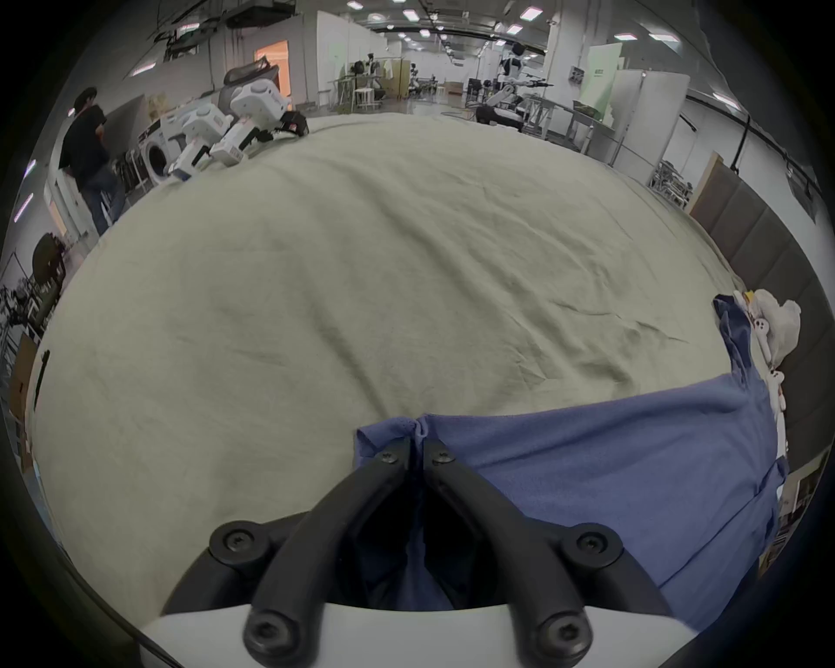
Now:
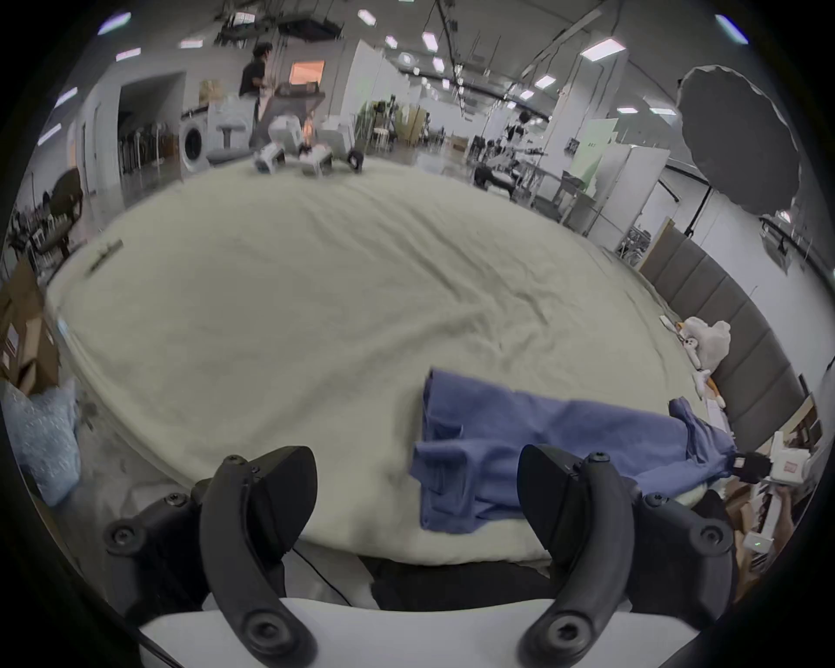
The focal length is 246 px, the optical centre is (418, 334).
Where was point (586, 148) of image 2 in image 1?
[594, 76]
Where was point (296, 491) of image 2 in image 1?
on the gripper
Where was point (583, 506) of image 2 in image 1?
on the gripper
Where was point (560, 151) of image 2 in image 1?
[565, 81]
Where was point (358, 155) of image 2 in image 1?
[297, 120]
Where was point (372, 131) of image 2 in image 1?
[356, 92]
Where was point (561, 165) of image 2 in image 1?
[569, 96]
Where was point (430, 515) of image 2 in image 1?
out of view
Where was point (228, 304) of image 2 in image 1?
out of view
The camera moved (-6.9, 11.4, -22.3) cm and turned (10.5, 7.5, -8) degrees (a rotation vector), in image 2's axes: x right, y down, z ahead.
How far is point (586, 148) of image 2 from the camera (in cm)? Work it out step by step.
Same point in image 1: (594, 76)
Lens distortion: too large to triangulate
Estimated depth: about 261.6 cm
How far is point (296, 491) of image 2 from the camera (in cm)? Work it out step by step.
Same point in image 1: it moves with the camera, so can't triangulate
Estimated depth: about 7.7 cm
